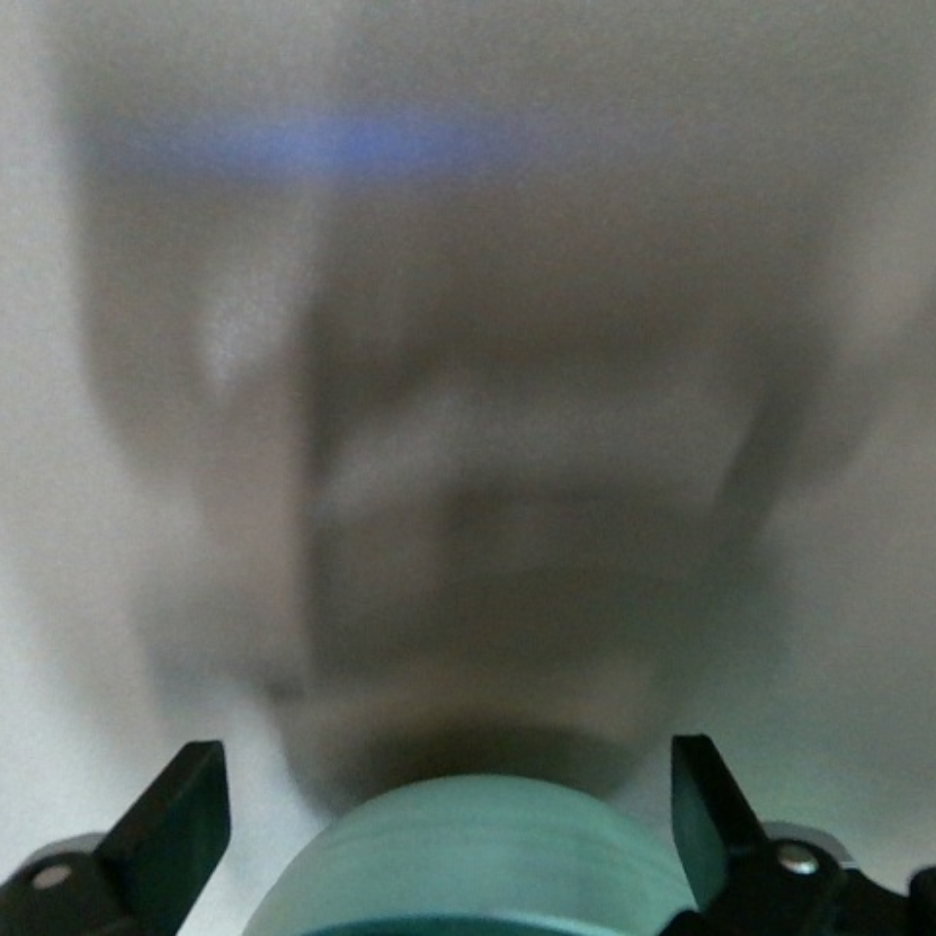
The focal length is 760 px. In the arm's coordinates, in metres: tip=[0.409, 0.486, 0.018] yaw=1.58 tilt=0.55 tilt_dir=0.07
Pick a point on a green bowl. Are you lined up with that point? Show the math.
Green bowl: at (468, 858)
Spot straight below the gripper: (452, 745)
Gap right in the image ≈ 0.004 m
Gap up in the image ≈ 0.004 m
Image right, in the arm's axes = (cos(yaw), sin(yaw)) = (cos(1.58), sin(1.58)) = (-0.009, 1.000)
Image up, in the arm's axes = (-sin(yaw), cos(yaw)) = (-1.000, -0.009)
Move = gap right × image right + gap up × image up = 0.004 × (-0.009, 1.000) + 0.004 × (-1.000, -0.009) = (-0.004, 0.004) m
New position = tip + move = (0.409, 0.486) + (-0.004, 0.004) = (0.405, 0.490) m
Length of the move = √((-0.004)² + 0.004²) = 0.006 m
Lined up (within 0.02 m)? 0.006 < 0.02, so yes
